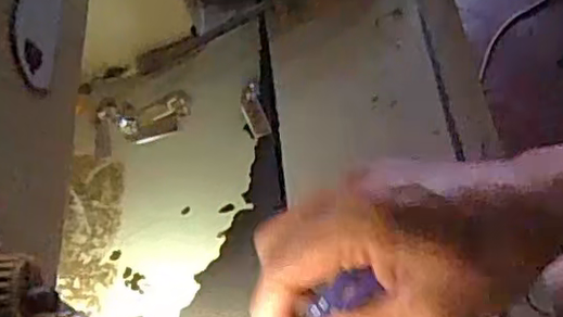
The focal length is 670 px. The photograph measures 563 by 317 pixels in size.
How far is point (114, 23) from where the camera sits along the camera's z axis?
1.243ft

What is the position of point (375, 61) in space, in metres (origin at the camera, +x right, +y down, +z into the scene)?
(0.056, -0.057, 0.391)

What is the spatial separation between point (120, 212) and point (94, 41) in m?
0.10

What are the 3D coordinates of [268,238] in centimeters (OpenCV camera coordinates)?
(-0.5, 3.2, 27.2)

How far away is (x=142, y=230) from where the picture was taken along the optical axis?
0.34 metres

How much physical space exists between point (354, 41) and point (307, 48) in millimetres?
29

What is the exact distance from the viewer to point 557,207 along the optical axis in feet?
0.84

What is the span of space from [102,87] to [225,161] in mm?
86

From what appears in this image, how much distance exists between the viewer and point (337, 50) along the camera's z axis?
15.48 inches

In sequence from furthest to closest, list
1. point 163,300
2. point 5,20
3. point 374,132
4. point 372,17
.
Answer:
point 372,17 > point 374,132 > point 163,300 > point 5,20

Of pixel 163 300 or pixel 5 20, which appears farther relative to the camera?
pixel 163 300

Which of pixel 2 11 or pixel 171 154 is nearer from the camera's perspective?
pixel 2 11

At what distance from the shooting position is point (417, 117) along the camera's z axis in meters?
0.36

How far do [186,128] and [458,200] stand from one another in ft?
0.59

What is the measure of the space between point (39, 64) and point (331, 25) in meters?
0.26

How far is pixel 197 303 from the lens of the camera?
32.0 centimetres

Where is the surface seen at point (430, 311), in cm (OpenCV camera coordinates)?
(5.5, 5.6, 24.3)

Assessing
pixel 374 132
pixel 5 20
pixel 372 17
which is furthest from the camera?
pixel 372 17

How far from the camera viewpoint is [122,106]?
387 mm

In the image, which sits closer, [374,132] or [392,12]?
[374,132]

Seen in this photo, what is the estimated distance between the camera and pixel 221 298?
0.32 meters

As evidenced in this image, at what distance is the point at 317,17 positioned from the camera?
40.0 centimetres

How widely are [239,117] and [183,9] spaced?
68 millimetres
